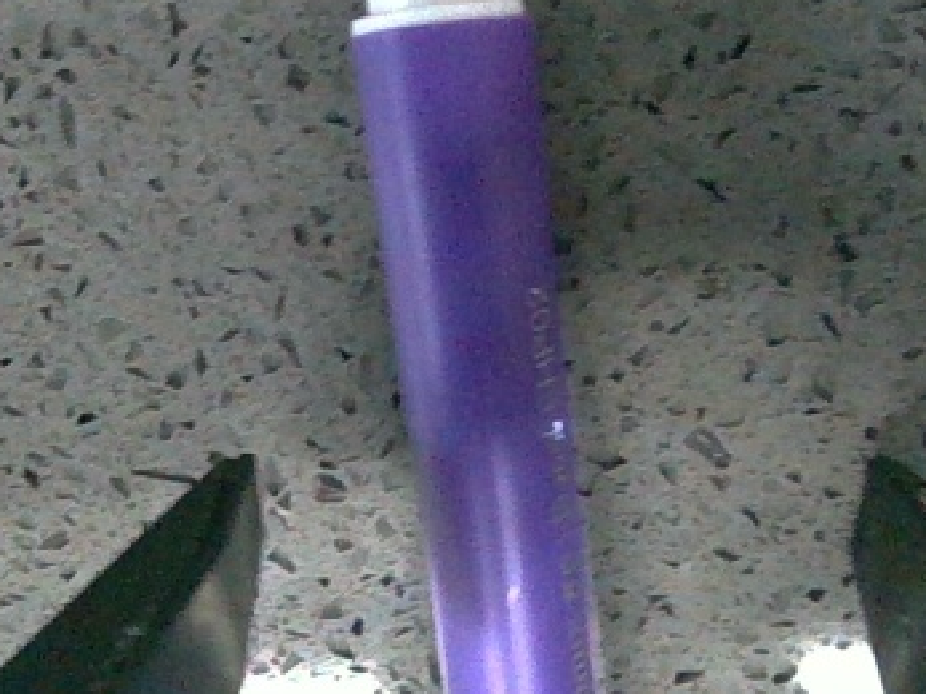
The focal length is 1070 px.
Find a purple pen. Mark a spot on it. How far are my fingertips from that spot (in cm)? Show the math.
Where the fingertips would meet: at (542, 502), depth ≈ 10.2 cm
Purple pen: at (444, 49), depth ≈ 9.0 cm
Forward = object depth - fingertip depth = 9.0 - 10.2 = -1.2 cm
Right of the fingertips ≈ -0.9 cm
Down from the fingertips ≈ -4.1 cm
Total distance = sqrt(forward^2 + right^2 + down^2) = sqrt((-1.2)^2 + (-0.9)^2 + (-4.1)^2) = 4.4 cm
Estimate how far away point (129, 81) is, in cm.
10.6
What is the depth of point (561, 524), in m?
0.098
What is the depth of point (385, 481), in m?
0.110
